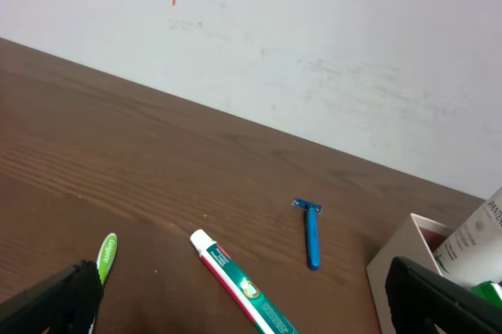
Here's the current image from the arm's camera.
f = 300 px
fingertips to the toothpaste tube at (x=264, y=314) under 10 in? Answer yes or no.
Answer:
Yes
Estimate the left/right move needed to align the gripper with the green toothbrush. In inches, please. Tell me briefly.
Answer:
About 4.4 in to the left.
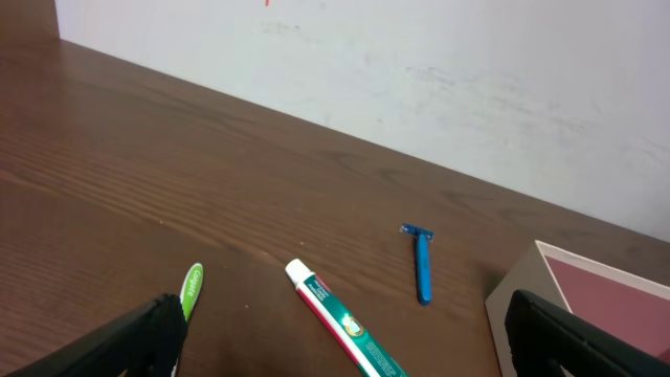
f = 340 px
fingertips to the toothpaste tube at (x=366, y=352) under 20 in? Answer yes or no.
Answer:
Yes
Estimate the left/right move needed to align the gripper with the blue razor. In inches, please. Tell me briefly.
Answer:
About 4.0 in to the right.
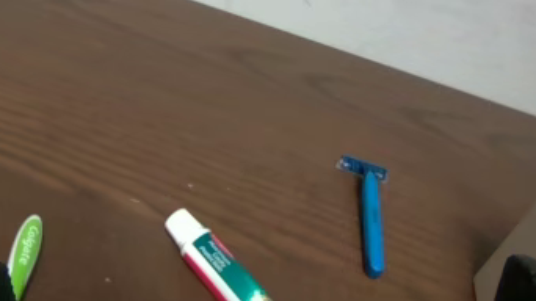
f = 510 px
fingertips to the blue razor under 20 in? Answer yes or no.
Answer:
Yes
